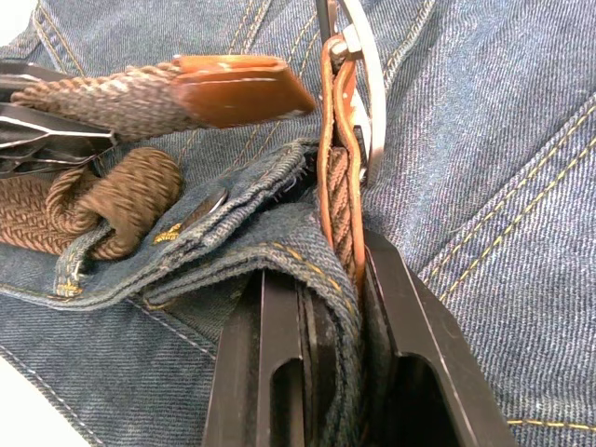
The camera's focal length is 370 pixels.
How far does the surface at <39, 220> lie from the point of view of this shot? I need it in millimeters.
roughly 122 millimeters
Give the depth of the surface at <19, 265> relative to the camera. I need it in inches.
roughly 5.1 inches
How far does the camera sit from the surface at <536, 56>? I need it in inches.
roughly 4.4 inches
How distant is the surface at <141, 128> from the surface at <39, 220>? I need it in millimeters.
roughly 49 millimeters
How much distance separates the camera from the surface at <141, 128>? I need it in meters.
roughly 0.111 meters
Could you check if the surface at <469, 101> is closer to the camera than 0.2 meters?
yes
